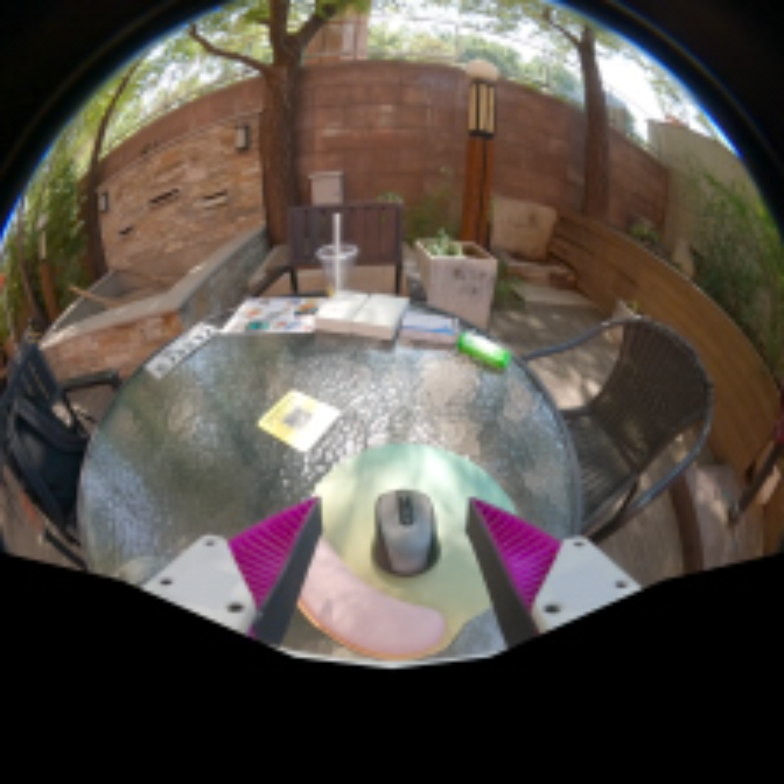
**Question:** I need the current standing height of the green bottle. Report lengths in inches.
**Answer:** 0.9 in

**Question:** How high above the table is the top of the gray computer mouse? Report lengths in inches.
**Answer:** 1.5 in

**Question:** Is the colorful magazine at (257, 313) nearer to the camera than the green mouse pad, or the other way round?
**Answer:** The green mouse pad

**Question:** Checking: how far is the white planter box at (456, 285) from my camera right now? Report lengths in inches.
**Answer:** 67.2 in

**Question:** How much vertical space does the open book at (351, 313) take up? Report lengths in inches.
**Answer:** 1.2 in

